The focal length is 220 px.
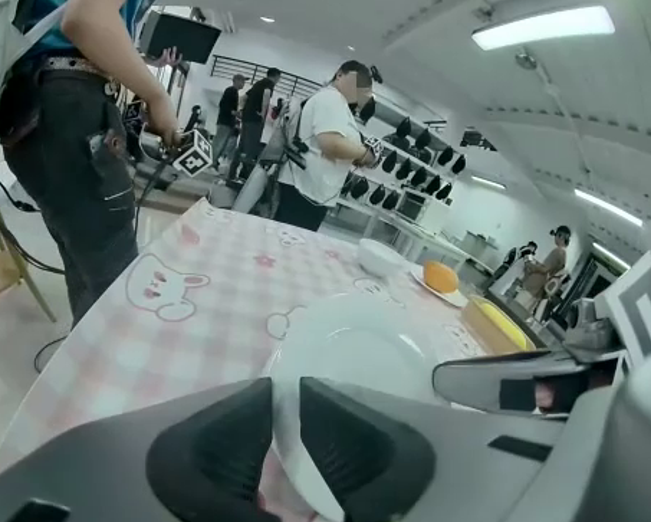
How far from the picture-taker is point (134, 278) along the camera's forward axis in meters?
0.152

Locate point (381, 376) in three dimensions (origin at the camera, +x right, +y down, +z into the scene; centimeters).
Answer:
(4.2, 8.0, 14.3)

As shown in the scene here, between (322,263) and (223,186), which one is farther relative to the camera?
(223,186)

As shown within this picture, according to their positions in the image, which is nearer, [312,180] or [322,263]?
[322,263]

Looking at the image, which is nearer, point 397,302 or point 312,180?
point 397,302

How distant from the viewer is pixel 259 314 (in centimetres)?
21.2

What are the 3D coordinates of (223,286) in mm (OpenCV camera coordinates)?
(-114, 29, 224)

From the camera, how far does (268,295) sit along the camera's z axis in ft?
0.807

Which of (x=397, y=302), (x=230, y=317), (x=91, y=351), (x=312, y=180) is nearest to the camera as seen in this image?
(x=91, y=351)

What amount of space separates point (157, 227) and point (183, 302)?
6.966ft

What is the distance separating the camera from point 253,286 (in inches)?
9.76

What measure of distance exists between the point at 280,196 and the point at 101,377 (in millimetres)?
1187

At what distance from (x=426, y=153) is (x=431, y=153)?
0.132 m

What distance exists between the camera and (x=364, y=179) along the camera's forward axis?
2531 millimetres

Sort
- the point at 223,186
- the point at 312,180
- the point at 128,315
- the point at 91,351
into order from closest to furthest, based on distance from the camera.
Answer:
the point at 91,351 → the point at 128,315 → the point at 312,180 → the point at 223,186

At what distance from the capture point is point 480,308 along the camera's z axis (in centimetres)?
40.9

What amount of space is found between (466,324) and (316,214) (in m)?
1.007

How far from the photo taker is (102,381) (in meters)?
0.081

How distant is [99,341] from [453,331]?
0.473m

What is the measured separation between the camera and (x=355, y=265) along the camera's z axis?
0.447 metres

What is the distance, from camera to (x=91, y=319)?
96 mm

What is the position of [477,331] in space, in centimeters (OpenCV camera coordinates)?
(31.5, 13.6, 40.0)

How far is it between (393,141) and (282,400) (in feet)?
10.034
